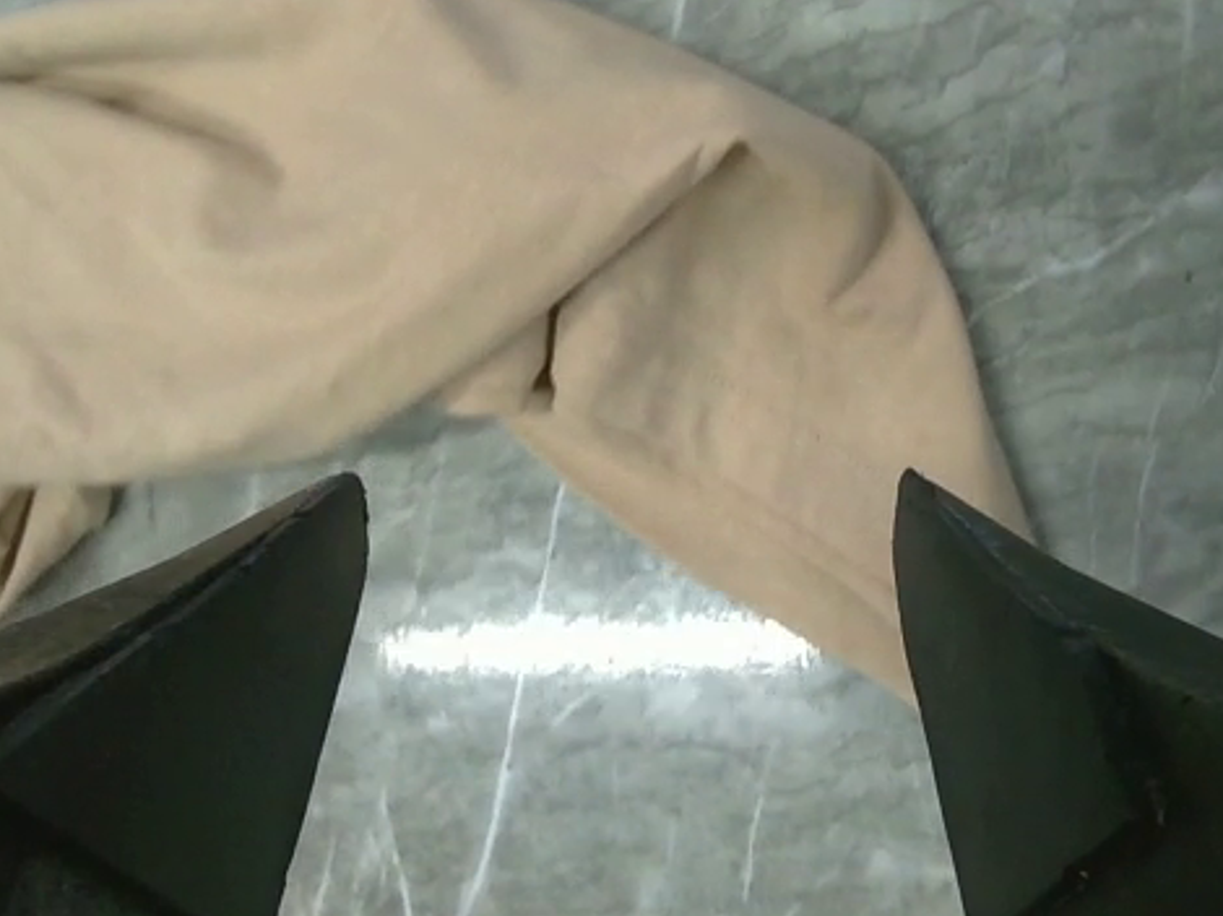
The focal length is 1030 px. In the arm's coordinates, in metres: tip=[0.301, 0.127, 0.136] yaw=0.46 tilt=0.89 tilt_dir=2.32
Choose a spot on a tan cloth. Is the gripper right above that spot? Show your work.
Tan cloth: at (209, 214)
Going straight down, the gripper lands at: (809, 433)
Error right in the image: about -0.154 m
Error up in the image: about 0.058 m
Image right, in the arm's axes = (cos(yaw), sin(yaw)) = (cos(0.46), sin(0.46)) = (0.896, 0.444)
Image up, in the arm's axes = (-sin(yaw), cos(yaw)) = (-0.444, 0.896)
Move = error right * image right + error up * image up = -0.154 * (0.896, 0.444) + 0.058 * (-0.444, 0.896) = (-0.164, -0.016) m
New position = tip + move = (0.301, 0.127) + (-0.164, -0.016) = (0.137, 0.111) m
Length of the move = sqrt((-0.164)^2 + (-0.016)^2) = 0.165 m
Lined up (within 0.02 m)? 0.165 >= 0.02, so no
